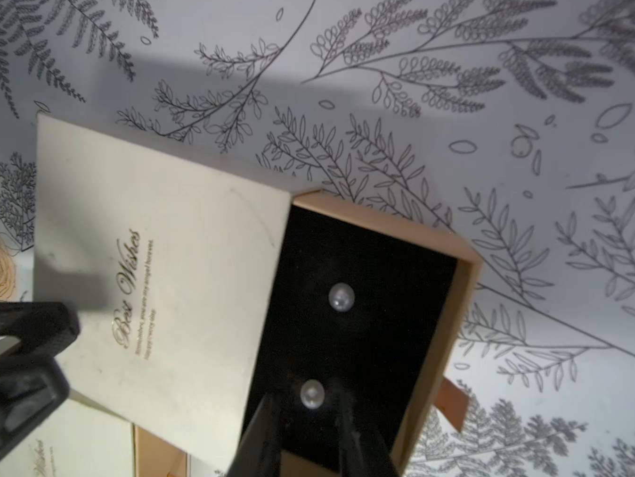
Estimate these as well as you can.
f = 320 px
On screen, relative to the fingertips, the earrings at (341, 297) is higher.
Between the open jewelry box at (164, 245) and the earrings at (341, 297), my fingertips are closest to the earrings.
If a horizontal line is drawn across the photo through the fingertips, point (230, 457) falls below it.
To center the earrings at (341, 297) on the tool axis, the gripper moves 1.0 cm to the right and 3.0 cm up.
